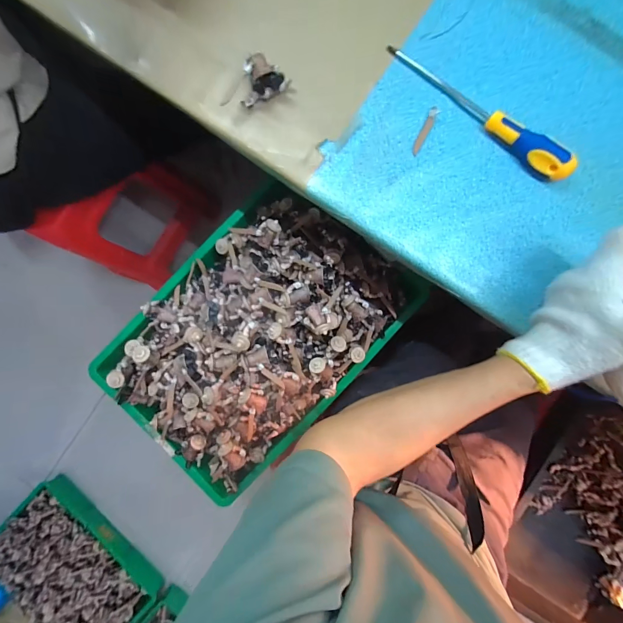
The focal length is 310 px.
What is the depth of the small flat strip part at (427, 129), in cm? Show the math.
Opposite edges: (436, 107), (413, 155)
Actual size parallel to the image plane ≈ 6.4 cm
Size in the image = sqrt((436 - 413)^2 + (155 - 107)^2) = 53 px
Distance = focal length * actual size / size in the image = 310 * 6.4 / 53 = 37.4 cm
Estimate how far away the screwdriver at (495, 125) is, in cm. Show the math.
Opposite edges: (386, 50), (574, 171)
Actual size parallel to the image plane ≈ 25.7 cm
Size in the image = sqrt((574 - 386)^2 + (171 - 50)^2) = 224 px
Distance = focal length * actual size / size in the image = 310 * 25.7 / 224 = 35.6 cm
